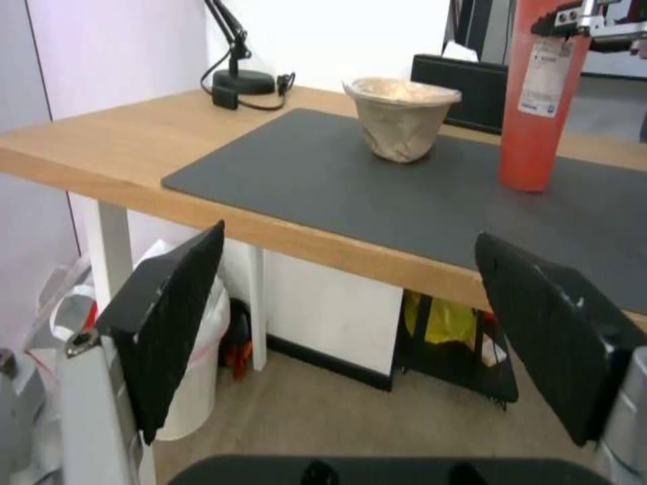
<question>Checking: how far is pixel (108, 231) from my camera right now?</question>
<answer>About 460 millimeters.</answer>
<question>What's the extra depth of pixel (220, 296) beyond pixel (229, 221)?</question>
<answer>About 675 millimeters further away.</answer>
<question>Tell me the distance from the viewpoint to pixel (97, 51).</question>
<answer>825 millimeters or so.</answer>
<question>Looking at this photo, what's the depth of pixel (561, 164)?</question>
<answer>515 millimeters from the camera.</answer>
